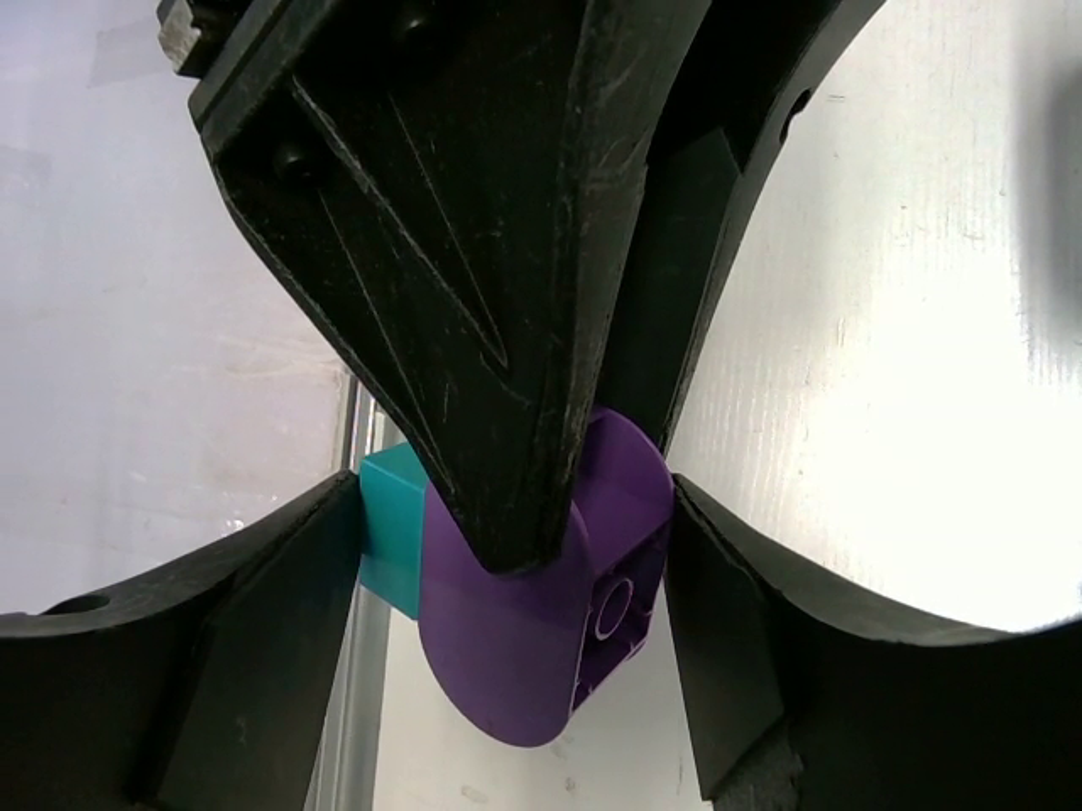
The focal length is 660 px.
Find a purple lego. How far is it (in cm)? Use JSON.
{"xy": [523, 659], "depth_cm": 12.2}
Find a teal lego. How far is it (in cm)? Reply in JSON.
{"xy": [389, 534], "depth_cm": 13.6}
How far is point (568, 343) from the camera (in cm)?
8.9
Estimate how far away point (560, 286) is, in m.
0.08
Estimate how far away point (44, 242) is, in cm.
49.3
